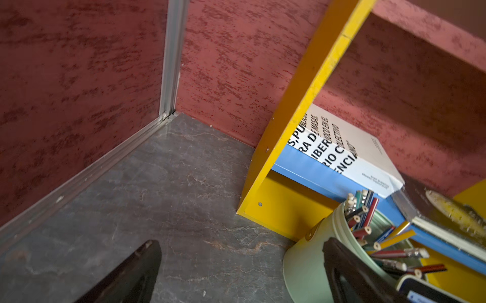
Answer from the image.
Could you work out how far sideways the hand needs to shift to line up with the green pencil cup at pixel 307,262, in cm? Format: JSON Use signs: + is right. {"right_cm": 9.9}
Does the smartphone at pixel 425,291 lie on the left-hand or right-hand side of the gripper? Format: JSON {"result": "right"}
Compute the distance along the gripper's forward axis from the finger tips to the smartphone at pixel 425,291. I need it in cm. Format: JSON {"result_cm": 2.5}
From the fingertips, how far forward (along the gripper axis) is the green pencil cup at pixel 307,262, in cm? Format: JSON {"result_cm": 9.4}
